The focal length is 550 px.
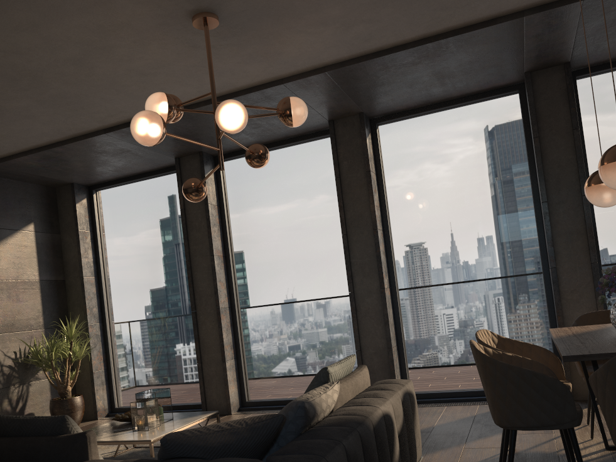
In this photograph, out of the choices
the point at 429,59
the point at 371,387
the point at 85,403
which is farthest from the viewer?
the point at 85,403

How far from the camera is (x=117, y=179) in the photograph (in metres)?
7.19

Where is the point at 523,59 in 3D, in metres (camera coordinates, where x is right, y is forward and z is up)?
(1.85, 4.95, 1.46)

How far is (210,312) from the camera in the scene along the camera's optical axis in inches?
247

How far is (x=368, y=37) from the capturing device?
430 centimetres

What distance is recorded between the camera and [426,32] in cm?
434

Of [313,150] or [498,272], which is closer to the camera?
[498,272]

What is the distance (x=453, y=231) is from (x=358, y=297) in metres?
1.17

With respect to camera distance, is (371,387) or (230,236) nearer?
(371,387)

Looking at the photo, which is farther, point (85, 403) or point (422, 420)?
point (85, 403)

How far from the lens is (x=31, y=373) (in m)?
6.34

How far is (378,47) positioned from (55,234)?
4822 millimetres

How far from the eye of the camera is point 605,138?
17.1 feet

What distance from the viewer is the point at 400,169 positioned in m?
5.89

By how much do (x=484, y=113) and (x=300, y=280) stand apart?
2571 millimetres

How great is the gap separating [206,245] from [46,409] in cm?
277

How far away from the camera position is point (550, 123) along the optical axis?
16.9ft

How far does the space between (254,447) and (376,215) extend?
371 centimetres

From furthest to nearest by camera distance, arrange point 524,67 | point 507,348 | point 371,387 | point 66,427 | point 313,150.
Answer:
point 313,150
point 524,67
point 507,348
point 371,387
point 66,427

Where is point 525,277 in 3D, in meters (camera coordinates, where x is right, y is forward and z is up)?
(2.10, 5.36, -0.45)

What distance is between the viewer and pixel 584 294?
492 cm

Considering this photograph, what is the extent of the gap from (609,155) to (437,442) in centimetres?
236

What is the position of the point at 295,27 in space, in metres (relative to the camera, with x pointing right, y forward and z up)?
(-0.09, 4.01, 1.41)
